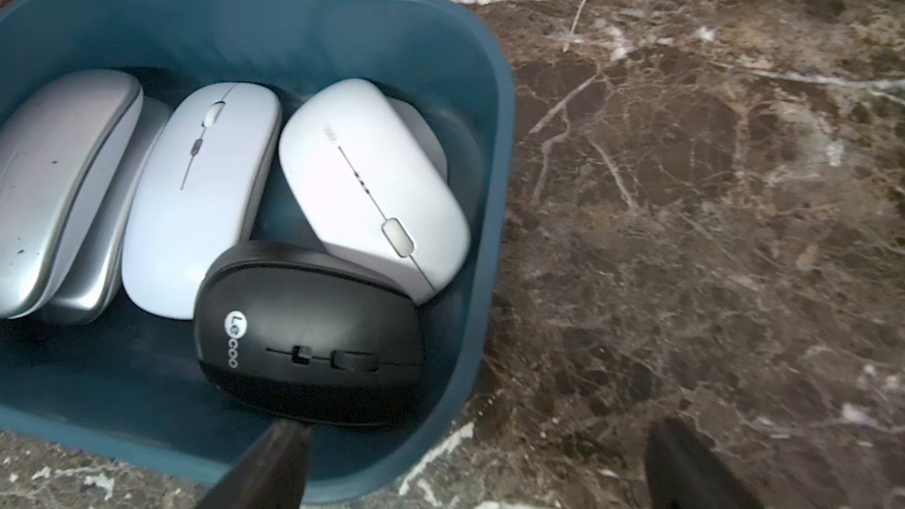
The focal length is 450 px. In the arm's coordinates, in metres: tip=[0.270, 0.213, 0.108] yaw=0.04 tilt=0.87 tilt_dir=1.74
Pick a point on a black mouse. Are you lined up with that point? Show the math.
Black mouse: pixel (312, 339)
Spot straight below the gripper: (506, 423)
Offset right in the picture ~ -0.066 m
Offset up in the picture ~ 0.027 m
Picture right, in the arm's axes = (cos(yaw), sin(yaw)) = (cos(0.04), sin(0.04)) = (0.999, 0.040)
Picture up, in the arm's axes = (-sin(yaw), cos(yaw)) = (-0.040, 0.999)
Move = offset right * picture right + offset up * picture up = -0.066 * (0.999, 0.040) + 0.027 * (-0.040, 0.999) = (-0.067, 0.024) m
Goal = tip + move = (0.270, 0.213) + (-0.067, 0.024) = (0.203, 0.237) m
Length of the move = sqrt((-0.067)**2 + 0.024**2) = 0.071 m
Lined up (within 0.02 m)? 0.071 >= 0.02, so no
